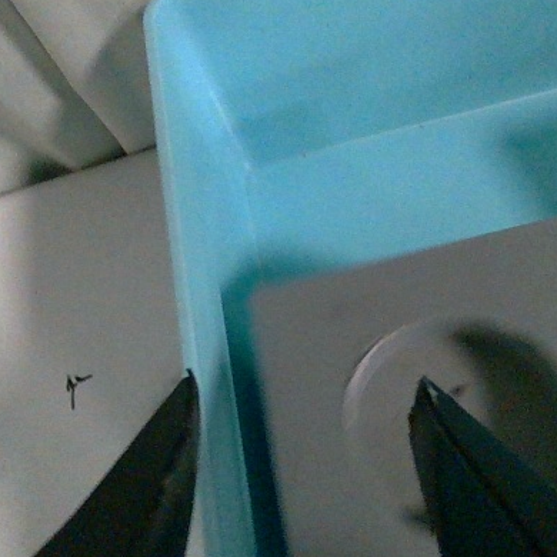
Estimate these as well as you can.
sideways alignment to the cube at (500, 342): right by 0.05 meters
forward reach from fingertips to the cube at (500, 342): 0.03 meters
